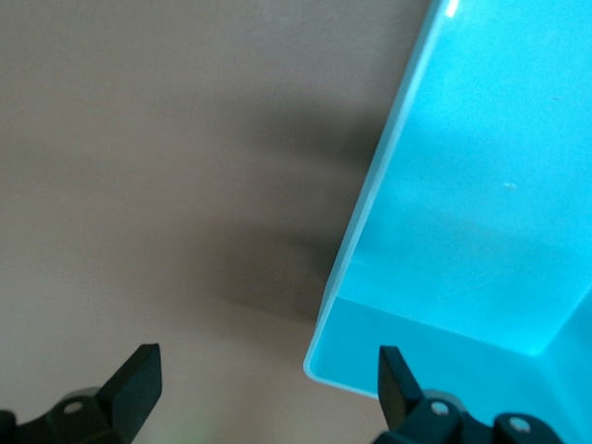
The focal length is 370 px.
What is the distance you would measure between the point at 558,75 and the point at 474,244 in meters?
0.141

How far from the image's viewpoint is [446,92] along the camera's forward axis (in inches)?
10.89

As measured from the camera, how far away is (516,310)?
13.35 inches

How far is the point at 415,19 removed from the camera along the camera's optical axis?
262 millimetres

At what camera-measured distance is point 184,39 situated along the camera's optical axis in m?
0.287

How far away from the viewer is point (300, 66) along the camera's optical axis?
0.933ft

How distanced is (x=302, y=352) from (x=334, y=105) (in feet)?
0.836

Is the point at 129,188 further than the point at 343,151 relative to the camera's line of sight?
Yes

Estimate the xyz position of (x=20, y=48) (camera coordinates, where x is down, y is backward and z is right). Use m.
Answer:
(-0.144, -0.306, -0.228)

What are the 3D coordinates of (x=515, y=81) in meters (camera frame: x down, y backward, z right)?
(-0.103, -0.267, 0.161)

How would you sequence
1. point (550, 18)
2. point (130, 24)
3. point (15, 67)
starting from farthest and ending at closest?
point (15, 67), point (130, 24), point (550, 18)

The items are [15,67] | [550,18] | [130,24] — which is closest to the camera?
[550,18]

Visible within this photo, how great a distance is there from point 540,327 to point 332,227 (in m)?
0.217

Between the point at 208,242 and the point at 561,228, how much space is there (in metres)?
0.309

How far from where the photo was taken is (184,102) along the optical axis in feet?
1.005

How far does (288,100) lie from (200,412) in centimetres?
38.4

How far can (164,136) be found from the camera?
0.320m

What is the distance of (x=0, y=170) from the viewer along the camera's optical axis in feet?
1.160

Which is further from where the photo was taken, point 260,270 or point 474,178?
point 260,270

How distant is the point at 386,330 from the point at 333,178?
14.5 cm

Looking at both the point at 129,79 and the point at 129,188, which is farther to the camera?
the point at 129,188

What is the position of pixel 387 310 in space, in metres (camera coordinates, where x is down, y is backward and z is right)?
(0.085, -0.358, 0.088)

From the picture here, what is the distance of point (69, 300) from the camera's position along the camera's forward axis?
40.8 cm
